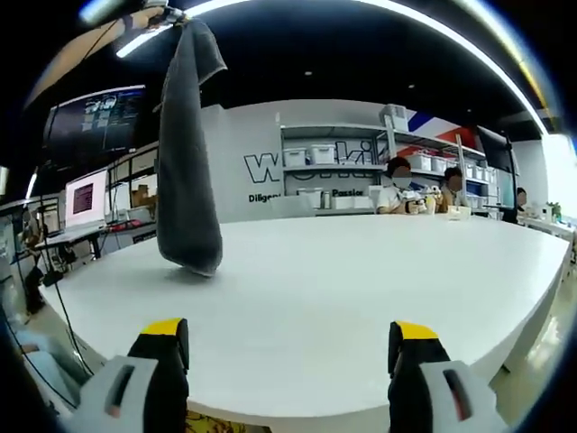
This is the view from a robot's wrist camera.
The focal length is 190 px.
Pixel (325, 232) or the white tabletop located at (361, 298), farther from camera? pixel (325, 232)
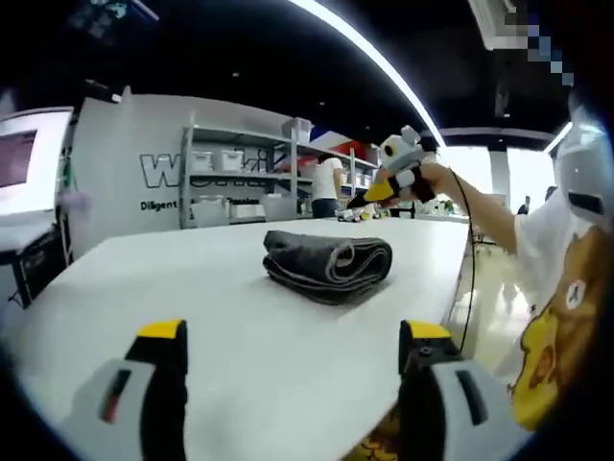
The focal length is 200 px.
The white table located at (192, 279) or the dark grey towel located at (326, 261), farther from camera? white table
